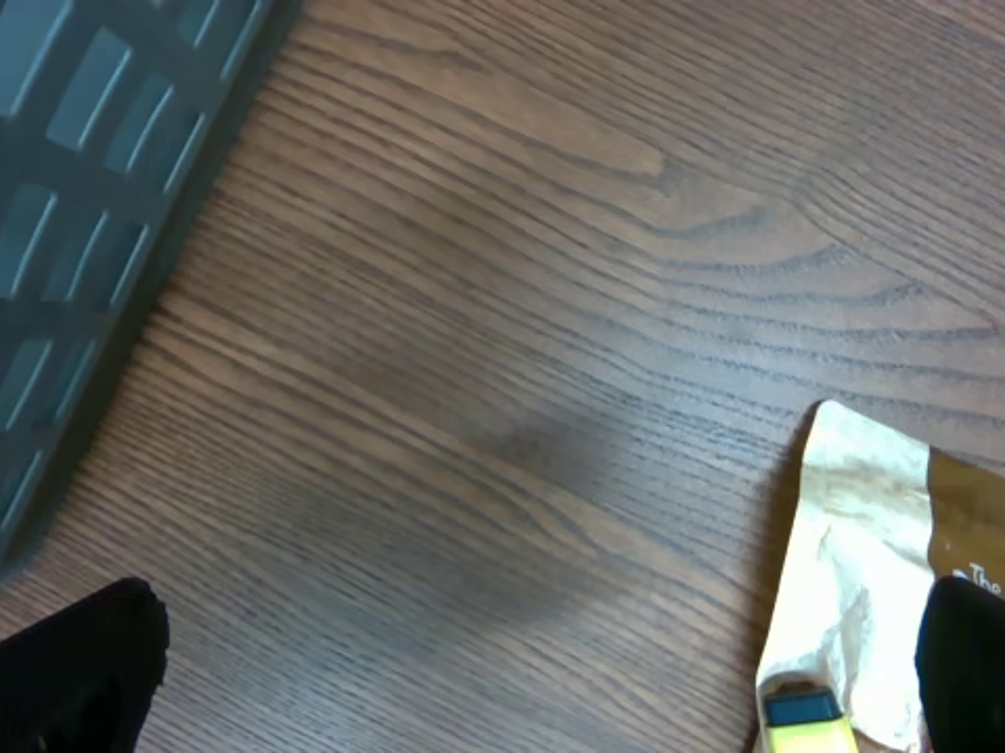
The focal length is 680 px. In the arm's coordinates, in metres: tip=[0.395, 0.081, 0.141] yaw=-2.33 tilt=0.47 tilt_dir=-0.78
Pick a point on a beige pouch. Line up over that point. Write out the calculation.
Beige pouch: pixel (909, 519)
Spot straight below the gripper: (522, 479)
Gap right in the picture ~ 0.129 m
Gap up in the picture ~ -0.011 m
Picture right, in the arm's axes = (cos(yaw), sin(yaw)) = (cos(-2.33), sin(-2.33)) = (-0.688, -0.725)
Picture up, in the arm's axes = (-sin(yaw), cos(yaw)) = (0.725, -0.688)
Move = gap right * picture right + gap up * picture up = 0.129 * (-0.688, -0.725) + (-0.011) * (0.725, -0.688) = (-0.097, -0.086) m
Goal = tip + move = (0.395, 0.081) + (-0.097, -0.086) = (0.298, -0.005) m
Distance to move = sqrt((-0.097)**2 + (-0.086)**2) = 0.130 m
Lined up to begin with (within 0.02 m)? 0.130 >= 0.02, so no
